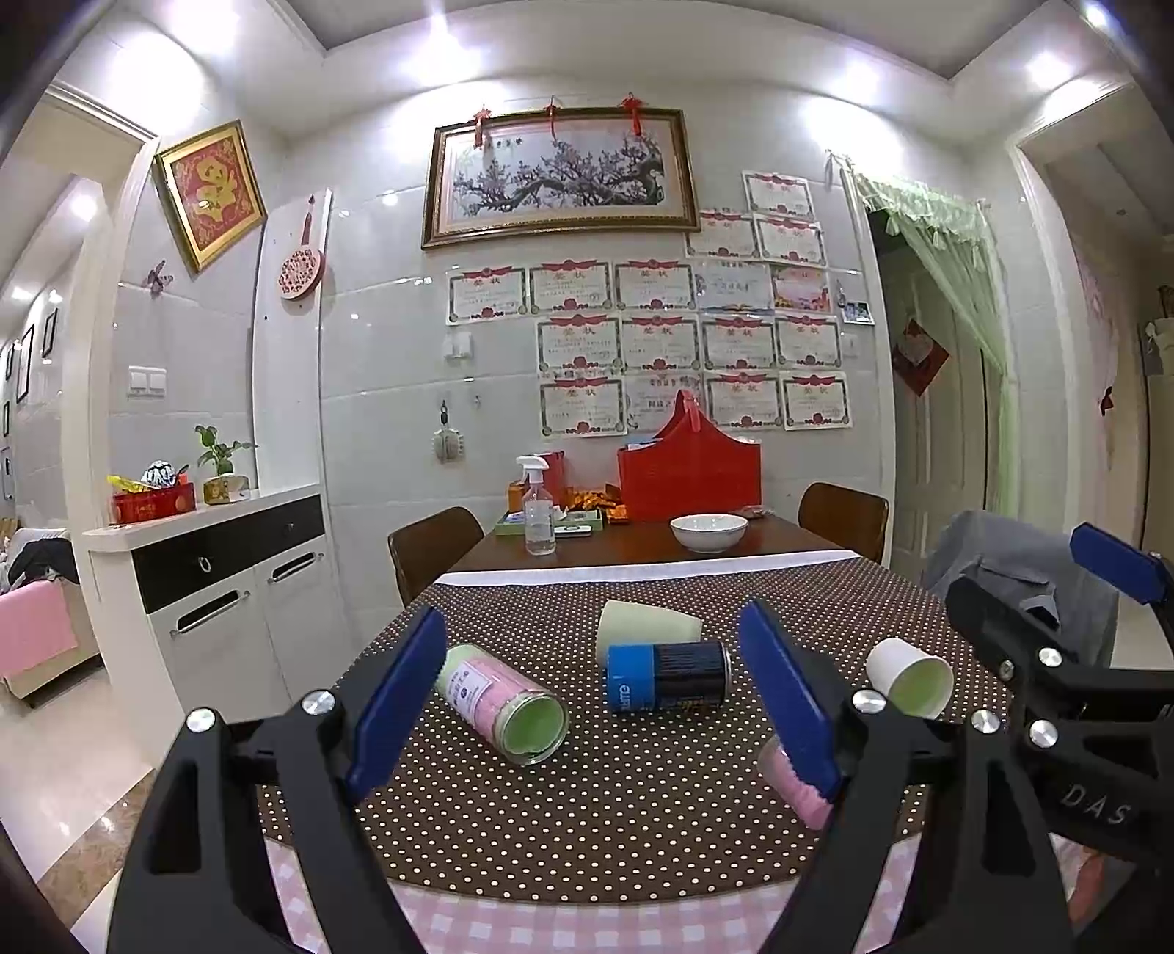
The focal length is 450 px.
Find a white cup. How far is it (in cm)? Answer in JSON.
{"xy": [915, 680], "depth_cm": 30.5}
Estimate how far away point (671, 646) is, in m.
0.40
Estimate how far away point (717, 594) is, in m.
0.69
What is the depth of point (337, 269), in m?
1.39
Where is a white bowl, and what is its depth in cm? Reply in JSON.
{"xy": [698, 531], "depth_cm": 90.6}
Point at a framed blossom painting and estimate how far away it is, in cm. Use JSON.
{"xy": [601, 166], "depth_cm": 133.4}
